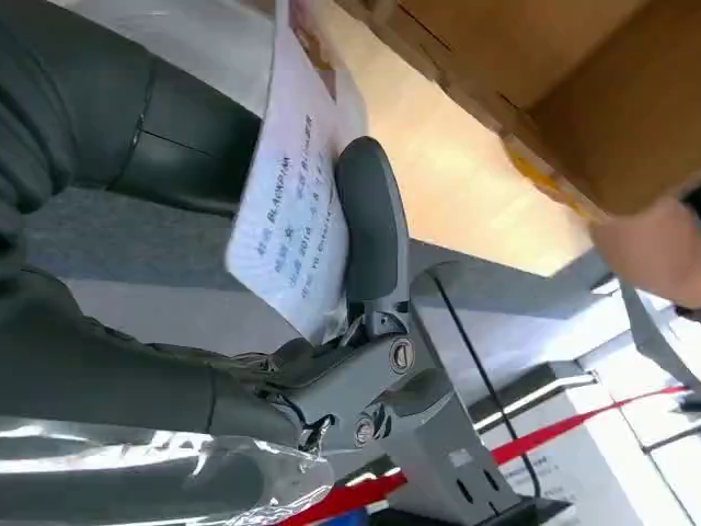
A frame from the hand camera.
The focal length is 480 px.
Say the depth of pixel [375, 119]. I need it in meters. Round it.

0.28

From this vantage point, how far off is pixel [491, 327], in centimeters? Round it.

316

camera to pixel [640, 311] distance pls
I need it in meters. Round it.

3.02

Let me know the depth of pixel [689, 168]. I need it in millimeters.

152

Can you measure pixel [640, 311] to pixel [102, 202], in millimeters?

3134

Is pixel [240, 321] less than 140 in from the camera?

yes

